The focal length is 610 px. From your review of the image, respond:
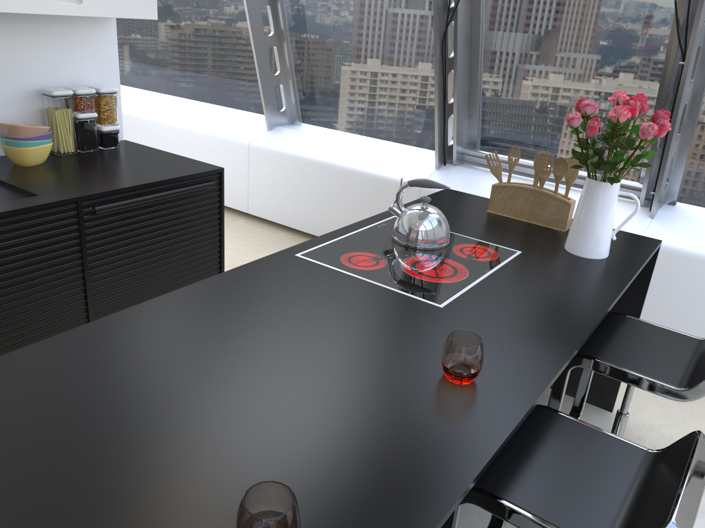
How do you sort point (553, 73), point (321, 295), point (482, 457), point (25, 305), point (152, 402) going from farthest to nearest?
1. point (553, 73)
2. point (25, 305)
3. point (321, 295)
4. point (152, 402)
5. point (482, 457)

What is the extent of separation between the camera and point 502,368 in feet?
4.90

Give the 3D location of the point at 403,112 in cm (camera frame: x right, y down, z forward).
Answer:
(37, -109, 439)

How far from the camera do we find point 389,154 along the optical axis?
4341 mm

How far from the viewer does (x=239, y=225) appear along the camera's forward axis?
15.9 feet

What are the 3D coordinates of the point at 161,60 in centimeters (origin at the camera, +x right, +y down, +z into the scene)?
(-178, -191, 570)

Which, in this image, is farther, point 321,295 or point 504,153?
point 504,153

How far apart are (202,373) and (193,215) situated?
1775mm

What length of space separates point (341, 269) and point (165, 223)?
4.13ft

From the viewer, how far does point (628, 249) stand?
7.87 ft

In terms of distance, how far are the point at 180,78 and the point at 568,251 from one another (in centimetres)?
448

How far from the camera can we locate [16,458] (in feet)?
3.54

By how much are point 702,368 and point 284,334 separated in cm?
118

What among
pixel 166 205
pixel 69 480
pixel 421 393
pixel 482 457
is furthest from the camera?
pixel 166 205

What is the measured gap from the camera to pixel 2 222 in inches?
88.8

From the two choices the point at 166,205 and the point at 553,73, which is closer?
the point at 166,205

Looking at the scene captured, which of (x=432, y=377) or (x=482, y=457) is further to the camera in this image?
(x=432, y=377)

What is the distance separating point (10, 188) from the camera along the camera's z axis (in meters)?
2.56

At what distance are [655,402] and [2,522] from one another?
112 inches

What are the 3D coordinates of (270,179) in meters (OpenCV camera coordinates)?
(-0.64, -0.65, 4.72)

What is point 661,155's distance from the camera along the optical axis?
3.23 meters

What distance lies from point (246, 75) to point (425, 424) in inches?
175

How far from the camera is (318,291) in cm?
182
